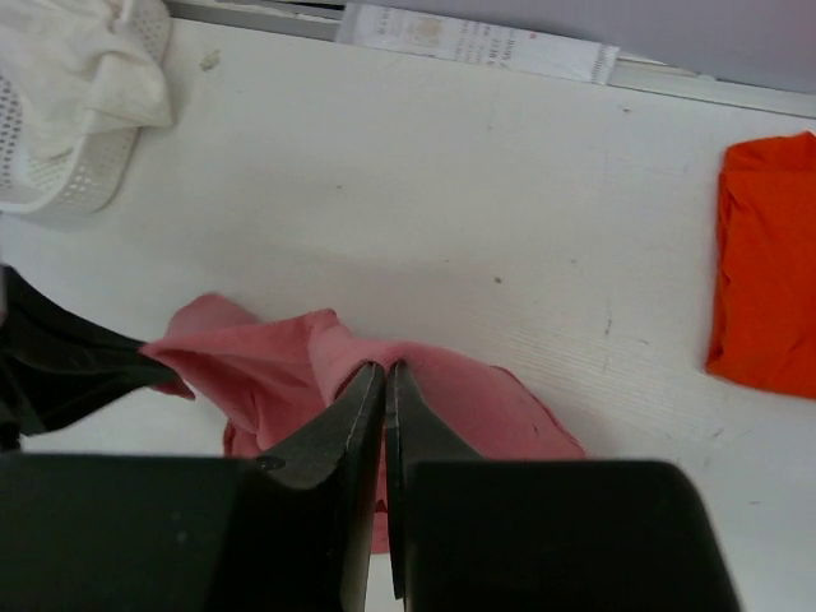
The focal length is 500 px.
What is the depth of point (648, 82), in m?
0.495
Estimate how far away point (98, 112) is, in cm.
56.6
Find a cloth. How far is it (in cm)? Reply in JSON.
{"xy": [763, 334], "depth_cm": 39.6}
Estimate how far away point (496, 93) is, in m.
0.524
